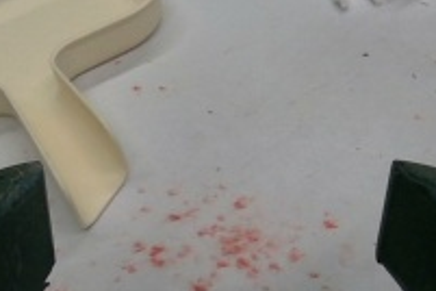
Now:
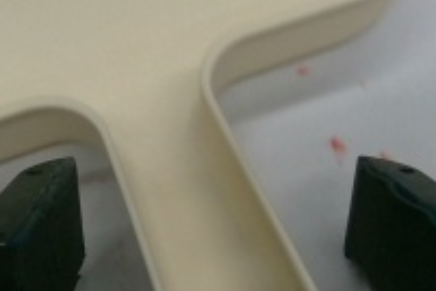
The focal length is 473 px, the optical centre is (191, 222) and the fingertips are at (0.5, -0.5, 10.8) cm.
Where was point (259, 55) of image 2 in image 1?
[89, 54]
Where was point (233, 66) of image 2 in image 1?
[77, 63]
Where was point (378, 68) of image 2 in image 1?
[157, 52]
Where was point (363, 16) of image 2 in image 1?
[145, 26]
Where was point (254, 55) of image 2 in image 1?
[87, 54]
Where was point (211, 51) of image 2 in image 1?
[59, 51]
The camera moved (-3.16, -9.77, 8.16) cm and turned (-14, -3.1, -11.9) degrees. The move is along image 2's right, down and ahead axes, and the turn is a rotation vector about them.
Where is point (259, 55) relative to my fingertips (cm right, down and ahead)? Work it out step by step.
Same point in image 1: (89, 54)
Lens distortion: small
Corrected for the turn = (89, 54) rotated by (14, 3.1, 11.9) degrees = (158, -107)
Disparity in y = -107 - 55 = -162 px
Pixels from centre = -107 - 222 = -329 px
Depth = (focal length * move down - pixels from centre * move ahead) / disparity = (473 * (-9.77) - (-329) * 8.16) / (-162) = (-4621.21 - (-2684.64)) / (-162) = -1936.57 / (-162) = 12.0 cm
Right of the camera = (x - centre x) * depth / focal length = (259 - 191) * 12.0 / 473 = 1.7 cm
Down from the camera = (y - centre y) * depth / focal length = (55 - 222) * 12.0 / 473 = -4.2 cm
From the fingertips = (right, down, depth) - fingertips = (1.7, -4.2, 12.0) - (0.5, -0.5, 10.8) = (1.2, -3.7, 1.2) cm
Between the fingers? no
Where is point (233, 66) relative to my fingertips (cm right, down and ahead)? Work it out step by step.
Same point in image 1: (77, 63)
Lens distortion: small
Corrected for the turn = (77, 63) rotated by (14, 3.1, 11.9) degrees = (143, -98)
Disparity in y = -98 - 66 = -164 px
Pixels from centre = -98 - 222 = -320 px
Depth = (focal length * move down - pixels from centre * move ahead) / disparity = (473 * (-9.77) - (-320) * 8.16) / (-164) = (-4621.21 - (-2611.2)) / (-164) = -2010.01 / (-164) = 12.3 cm
Right of the camera = (x - centre x) * depth / focal length = (233 - 191) * 12.3 / 473 = 1.1 cm
Down from the camera = (y - centre y) * depth / focal length = (66 - 222) * 12.3 / 473 = -4.1 cm
From the fingertips = (right, down, depth) - fingertips = (1.1, -4.1, 12.3) - (0.5, -0.5, 10.8) = (0.6, -3.6, 1.5) cm
Between the fingers? no
